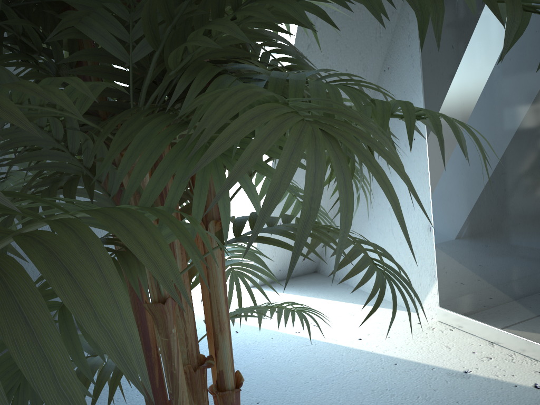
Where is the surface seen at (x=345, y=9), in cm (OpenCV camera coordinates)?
(28, -71, 173)

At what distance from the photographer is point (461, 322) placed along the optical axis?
1.77 metres

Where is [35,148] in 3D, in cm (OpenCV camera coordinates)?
(-32, -7, 64)

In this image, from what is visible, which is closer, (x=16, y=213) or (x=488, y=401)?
(x=16, y=213)

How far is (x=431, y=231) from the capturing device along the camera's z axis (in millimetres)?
1853

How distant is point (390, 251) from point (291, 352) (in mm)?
681

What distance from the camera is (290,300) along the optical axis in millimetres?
2353

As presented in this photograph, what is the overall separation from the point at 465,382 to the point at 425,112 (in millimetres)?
1293

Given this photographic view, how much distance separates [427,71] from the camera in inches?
68.7

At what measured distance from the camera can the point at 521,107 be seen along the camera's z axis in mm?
1417

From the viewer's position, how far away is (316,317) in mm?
2080

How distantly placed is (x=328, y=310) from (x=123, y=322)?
2.01 m

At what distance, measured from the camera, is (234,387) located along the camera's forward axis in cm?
59

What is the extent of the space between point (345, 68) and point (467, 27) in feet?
1.64

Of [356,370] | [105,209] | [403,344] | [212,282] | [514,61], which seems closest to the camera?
[105,209]

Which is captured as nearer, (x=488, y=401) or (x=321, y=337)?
(x=488, y=401)

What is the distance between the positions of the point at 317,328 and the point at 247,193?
168 cm

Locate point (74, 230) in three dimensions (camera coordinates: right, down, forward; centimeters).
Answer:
(-10, 1, 24)

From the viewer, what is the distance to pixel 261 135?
216 mm

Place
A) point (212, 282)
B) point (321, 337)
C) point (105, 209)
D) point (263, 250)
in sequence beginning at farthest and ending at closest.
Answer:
point (263, 250), point (321, 337), point (212, 282), point (105, 209)

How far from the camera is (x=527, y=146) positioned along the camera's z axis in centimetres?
142

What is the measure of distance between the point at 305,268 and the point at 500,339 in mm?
1278

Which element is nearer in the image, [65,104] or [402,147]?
[65,104]
